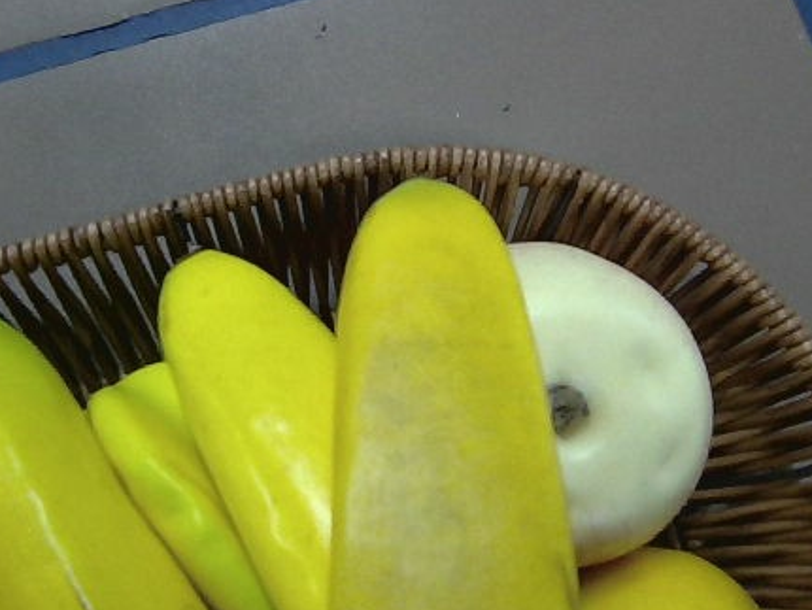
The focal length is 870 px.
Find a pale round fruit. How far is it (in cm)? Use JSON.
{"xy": [624, 369], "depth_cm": 18.6}
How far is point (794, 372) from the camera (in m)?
0.228
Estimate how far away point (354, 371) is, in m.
0.150
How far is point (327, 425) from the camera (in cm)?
17.0
